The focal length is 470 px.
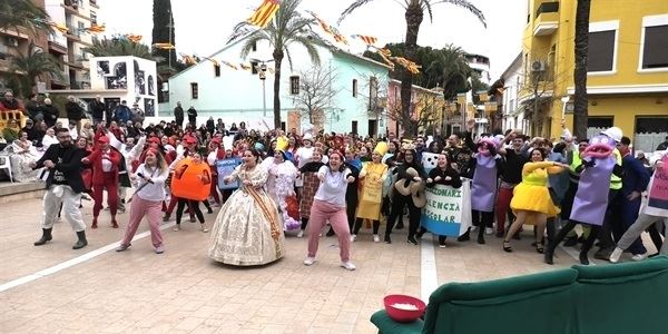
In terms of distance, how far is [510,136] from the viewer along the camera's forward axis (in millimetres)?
8750

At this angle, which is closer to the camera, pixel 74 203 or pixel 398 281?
pixel 398 281

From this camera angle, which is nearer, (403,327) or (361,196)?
(403,327)

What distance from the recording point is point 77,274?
20.4 ft

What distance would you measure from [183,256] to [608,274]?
19.5 feet

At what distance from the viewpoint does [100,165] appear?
8844mm

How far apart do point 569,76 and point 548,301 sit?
22937mm

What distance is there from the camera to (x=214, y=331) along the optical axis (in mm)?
4508

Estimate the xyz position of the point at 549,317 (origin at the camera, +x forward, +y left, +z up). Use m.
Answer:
(2.57, -1.19, -0.83)

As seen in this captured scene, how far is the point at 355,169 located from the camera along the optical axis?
788cm

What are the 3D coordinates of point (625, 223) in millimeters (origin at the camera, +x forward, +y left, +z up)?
(7309, -4555, -880)

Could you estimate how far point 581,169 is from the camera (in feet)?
23.7

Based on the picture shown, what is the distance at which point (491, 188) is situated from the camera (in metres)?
8.19

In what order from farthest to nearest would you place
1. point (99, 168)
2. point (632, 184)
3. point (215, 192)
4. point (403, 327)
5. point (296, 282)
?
1. point (215, 192)
2. point (99, 168)
3. point (632, 184)
4. point (296, 282)
5. point (403, 327)

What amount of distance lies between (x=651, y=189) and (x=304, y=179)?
17.9ft

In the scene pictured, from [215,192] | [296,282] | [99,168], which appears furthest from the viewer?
[215,192]

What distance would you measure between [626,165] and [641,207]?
2.99ft

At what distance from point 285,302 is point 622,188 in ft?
17.8

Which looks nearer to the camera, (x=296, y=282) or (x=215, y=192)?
(x=296, y=282)

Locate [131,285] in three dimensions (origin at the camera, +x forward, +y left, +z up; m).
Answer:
(5.80, 2.51, -1.47)

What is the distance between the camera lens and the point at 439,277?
627cm

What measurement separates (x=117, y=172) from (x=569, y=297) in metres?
8.56

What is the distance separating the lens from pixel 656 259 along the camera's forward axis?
122 inches
